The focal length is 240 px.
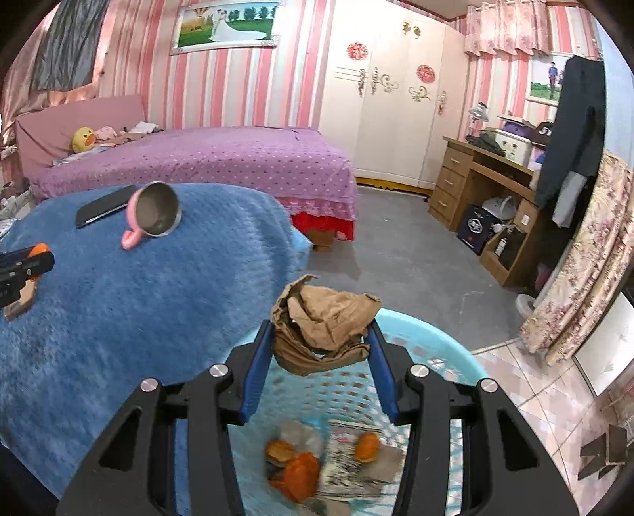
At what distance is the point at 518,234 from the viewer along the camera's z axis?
1.110 metres

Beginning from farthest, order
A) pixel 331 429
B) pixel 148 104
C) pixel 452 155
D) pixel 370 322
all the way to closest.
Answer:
pixel 148 104 → pixel 452 155 → pixel 331 429 → pixel 370 322

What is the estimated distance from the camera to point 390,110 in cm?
201.3

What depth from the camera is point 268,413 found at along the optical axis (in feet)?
0.797

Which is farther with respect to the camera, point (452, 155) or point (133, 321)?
point (452, 155)

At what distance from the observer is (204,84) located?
6.828 ft

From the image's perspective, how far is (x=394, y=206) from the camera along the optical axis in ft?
6.801

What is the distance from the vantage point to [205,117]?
233.0 cm

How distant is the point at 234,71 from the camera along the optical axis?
6.768 feet

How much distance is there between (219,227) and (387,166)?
2.391 m

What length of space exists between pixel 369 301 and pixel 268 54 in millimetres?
3083

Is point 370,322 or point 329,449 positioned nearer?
point 370,322

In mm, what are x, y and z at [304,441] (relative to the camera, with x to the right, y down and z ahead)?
(-19, 255, 276)

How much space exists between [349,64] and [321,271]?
1.983 metres

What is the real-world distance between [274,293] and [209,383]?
294 mm

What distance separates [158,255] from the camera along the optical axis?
256mm

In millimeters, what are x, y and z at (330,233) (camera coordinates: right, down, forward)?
(62, -130, 1169)

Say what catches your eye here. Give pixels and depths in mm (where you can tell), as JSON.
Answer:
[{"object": "wooden desk", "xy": [487, 185], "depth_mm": 1530}, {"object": "printed wrapper", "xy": [349, 464], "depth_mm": 232}, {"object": "crumpled brown paper bag", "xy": [323, 323], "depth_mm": 101}, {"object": "light blue mesh basket", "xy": [436, 349]}, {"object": "purple bed", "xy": [199, 162], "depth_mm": 885}]
